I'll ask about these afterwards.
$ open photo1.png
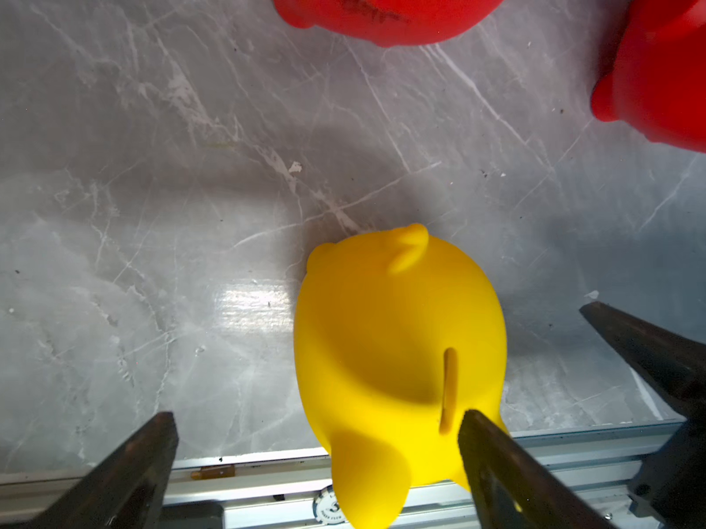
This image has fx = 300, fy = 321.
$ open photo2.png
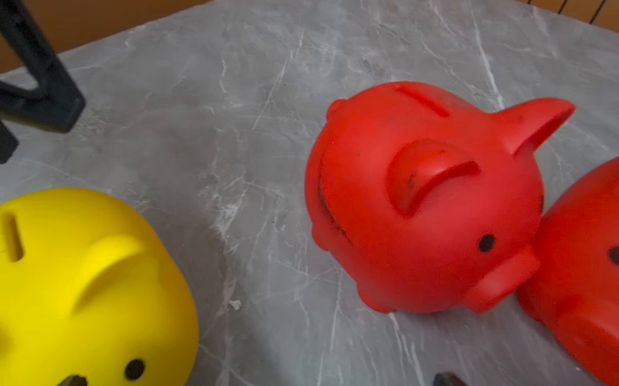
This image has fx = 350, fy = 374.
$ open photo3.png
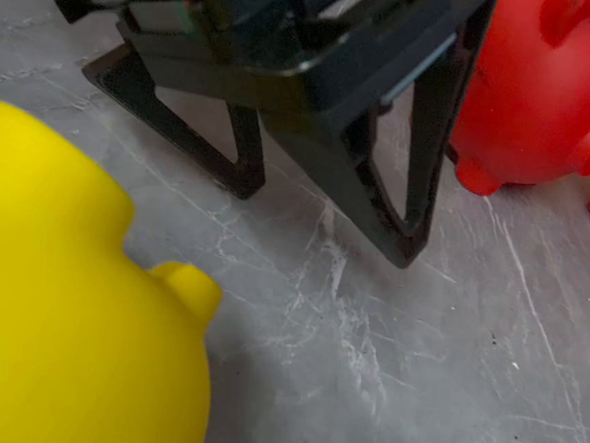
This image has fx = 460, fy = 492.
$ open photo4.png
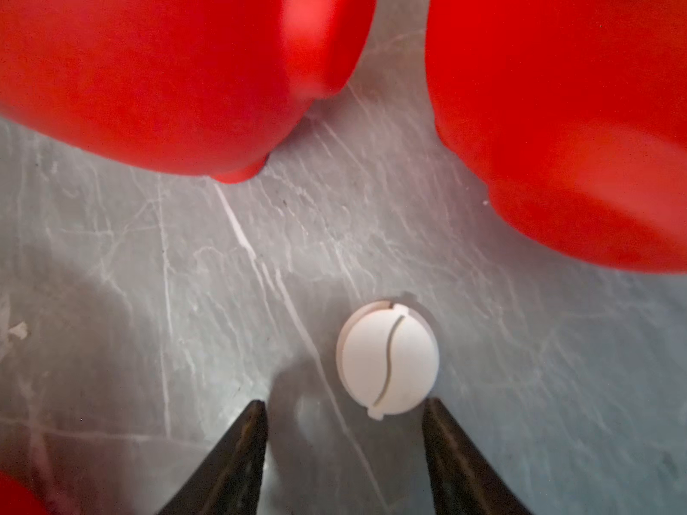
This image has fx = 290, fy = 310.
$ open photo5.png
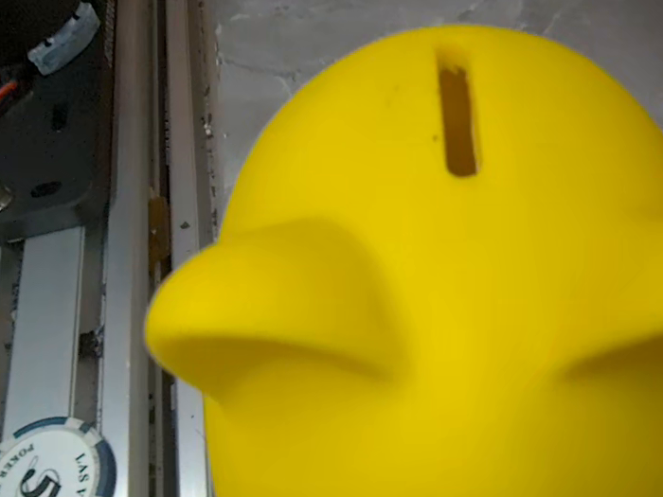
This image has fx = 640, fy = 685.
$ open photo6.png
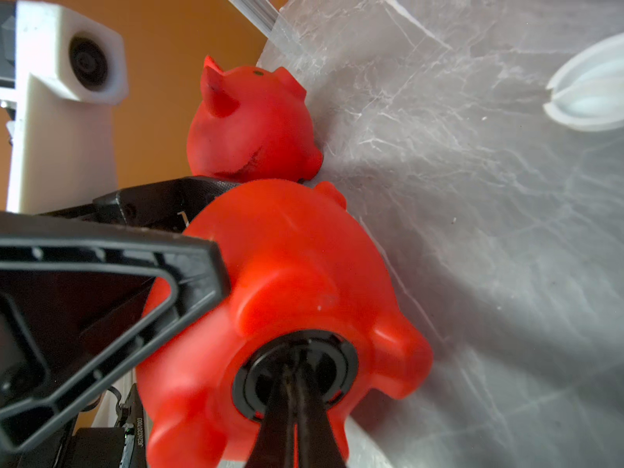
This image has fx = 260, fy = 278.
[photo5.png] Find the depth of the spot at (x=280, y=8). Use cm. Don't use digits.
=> Thirty centimetres
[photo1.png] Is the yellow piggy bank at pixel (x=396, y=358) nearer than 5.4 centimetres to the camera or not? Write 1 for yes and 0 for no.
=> 0
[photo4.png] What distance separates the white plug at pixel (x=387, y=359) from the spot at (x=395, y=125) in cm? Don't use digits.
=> Eight centimetres
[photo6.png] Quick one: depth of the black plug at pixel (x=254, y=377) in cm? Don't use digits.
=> Eight centimetres
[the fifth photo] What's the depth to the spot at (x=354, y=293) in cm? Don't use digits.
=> Eight centimetres
